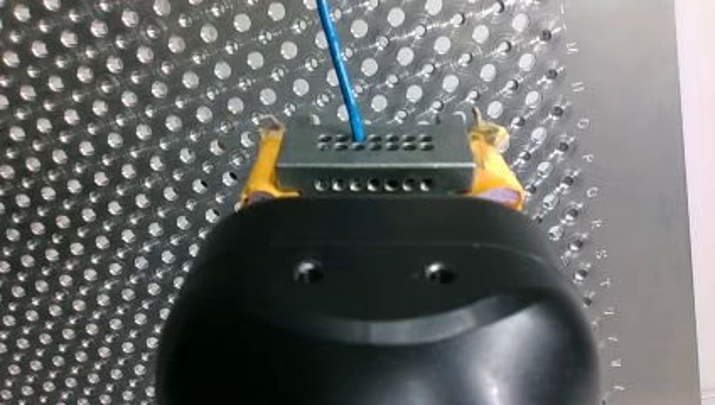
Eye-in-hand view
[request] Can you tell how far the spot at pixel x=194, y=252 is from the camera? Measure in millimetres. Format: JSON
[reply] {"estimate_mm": 331}
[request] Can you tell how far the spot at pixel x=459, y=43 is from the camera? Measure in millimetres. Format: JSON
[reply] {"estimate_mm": 267}
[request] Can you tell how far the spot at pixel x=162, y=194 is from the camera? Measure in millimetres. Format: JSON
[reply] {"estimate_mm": 317}
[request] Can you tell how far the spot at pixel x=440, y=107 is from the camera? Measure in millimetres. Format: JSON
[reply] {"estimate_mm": 281}
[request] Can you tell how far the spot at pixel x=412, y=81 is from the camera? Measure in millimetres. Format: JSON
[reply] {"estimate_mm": 277}
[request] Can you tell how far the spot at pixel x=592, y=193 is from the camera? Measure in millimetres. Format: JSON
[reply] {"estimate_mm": 288}
